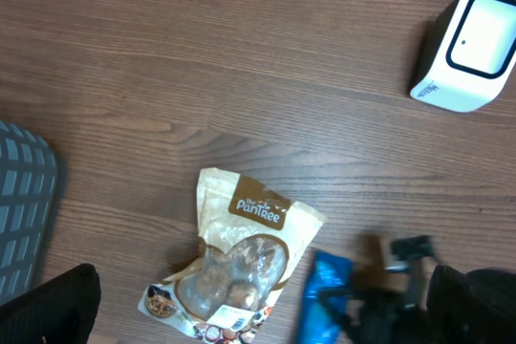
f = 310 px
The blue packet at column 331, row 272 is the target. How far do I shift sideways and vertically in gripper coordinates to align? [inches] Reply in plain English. It's 3.6 in to the right and 8.5 in down.
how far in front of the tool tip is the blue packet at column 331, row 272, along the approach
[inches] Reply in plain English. That'd be 9.1 in.
